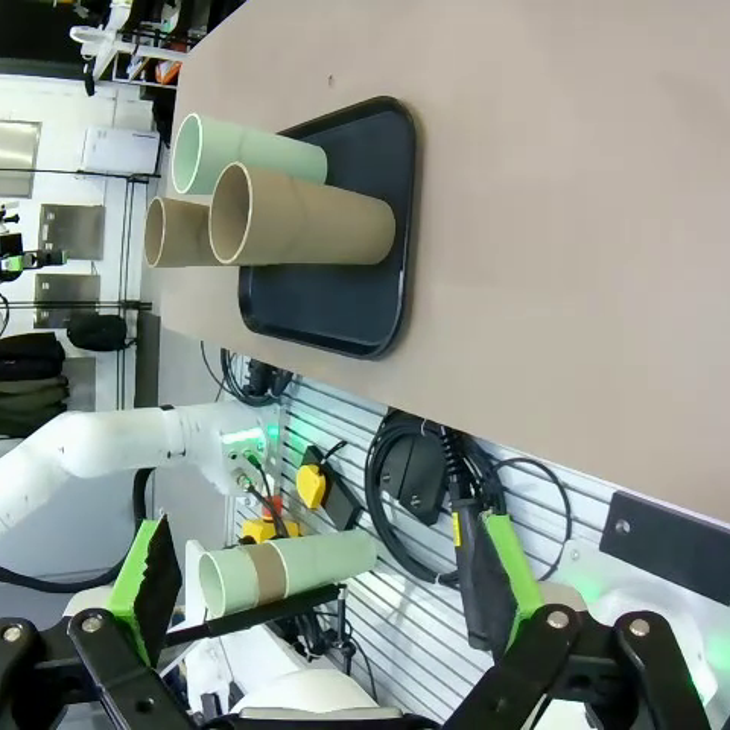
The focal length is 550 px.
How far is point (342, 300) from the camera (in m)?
0.581
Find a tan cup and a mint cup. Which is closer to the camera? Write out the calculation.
Tan cup: pixel (271, 216), depth ≈ 42.3 cm
Mint cup: pixel (207, 145), depth ≈ 50.2 cm
Compare the depths: 42.3 < 50.2
Closer to the camera: tan cup
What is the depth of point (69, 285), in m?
3.990
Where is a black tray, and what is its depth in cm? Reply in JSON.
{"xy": [345, 311], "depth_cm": 57.5}
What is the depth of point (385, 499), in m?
0.756
